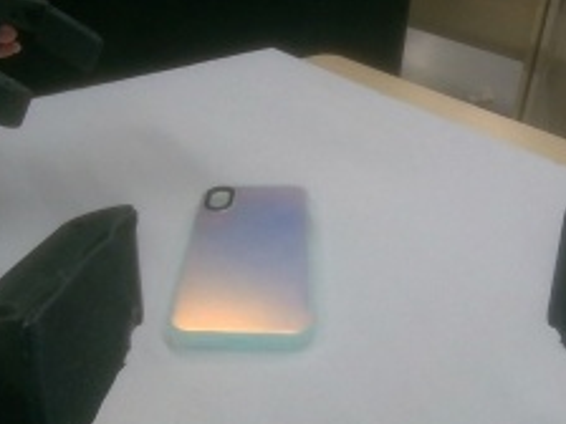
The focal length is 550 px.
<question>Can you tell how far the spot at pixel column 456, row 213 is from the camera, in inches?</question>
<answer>About 14.8in from the camera.</answer>
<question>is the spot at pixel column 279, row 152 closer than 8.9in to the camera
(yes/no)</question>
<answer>No</answer>
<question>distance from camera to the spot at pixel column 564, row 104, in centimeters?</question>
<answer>Maybe 184.5cm.</answer>
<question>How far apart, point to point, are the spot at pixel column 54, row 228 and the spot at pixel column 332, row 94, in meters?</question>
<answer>Somewhere around 0.313m.</answer>
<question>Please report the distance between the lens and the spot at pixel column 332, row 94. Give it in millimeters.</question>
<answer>Around 563mm.</answer>
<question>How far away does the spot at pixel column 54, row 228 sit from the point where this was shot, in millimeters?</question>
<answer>361mm.</answer>
